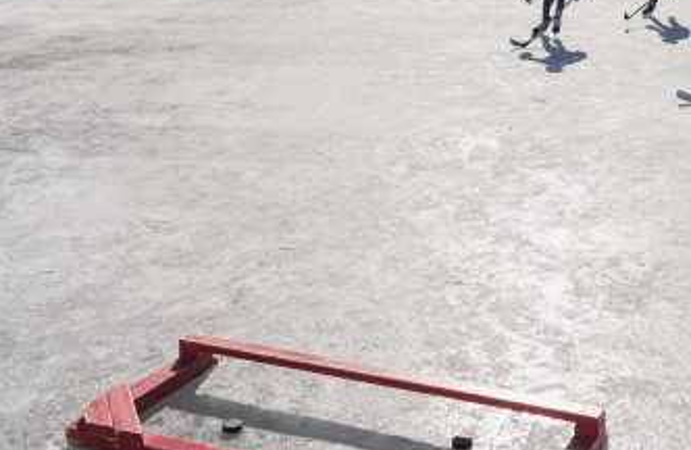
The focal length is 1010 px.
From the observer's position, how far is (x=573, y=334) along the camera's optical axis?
5043 mm

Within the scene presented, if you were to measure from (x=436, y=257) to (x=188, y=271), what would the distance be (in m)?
1.44

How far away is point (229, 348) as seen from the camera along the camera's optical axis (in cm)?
473

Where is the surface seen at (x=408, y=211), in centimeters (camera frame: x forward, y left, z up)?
(695, -44, 10)

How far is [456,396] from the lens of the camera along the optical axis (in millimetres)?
4168

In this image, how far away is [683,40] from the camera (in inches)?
531

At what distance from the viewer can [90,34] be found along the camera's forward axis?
14.9 meters

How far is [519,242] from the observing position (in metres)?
6.28

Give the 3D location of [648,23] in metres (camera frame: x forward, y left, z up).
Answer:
(15.01, -4.68, 3.09)

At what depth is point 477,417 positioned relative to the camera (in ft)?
14.7

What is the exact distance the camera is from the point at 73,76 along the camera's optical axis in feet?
39.1

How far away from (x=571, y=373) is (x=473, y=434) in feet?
2.02

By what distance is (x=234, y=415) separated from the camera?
4643mm

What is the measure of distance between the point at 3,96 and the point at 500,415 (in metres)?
7.94

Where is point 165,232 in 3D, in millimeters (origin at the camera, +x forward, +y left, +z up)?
(6780, 1130, -30)

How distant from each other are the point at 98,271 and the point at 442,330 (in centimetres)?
218
